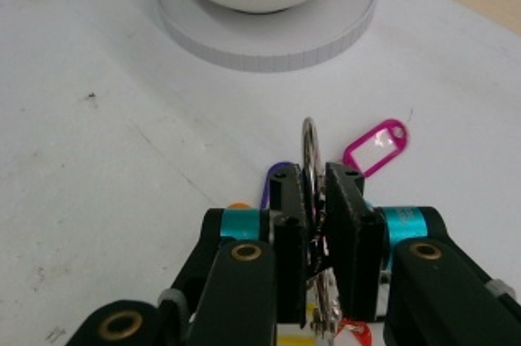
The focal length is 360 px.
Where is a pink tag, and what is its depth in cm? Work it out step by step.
Pixel: (377, 148)
Edge pixels: (365, 133), (387, 162)
Size in the image = √((387 - 365)² + (162 - 133)²) = 36 px
Physical size ≈ 2.2 cm
Depth = focal length · physical size / size in the image = 360 · 2.2 / 36 = 22.0 cm
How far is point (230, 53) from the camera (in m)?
0.23
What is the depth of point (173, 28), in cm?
24.9
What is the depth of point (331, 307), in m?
0.09
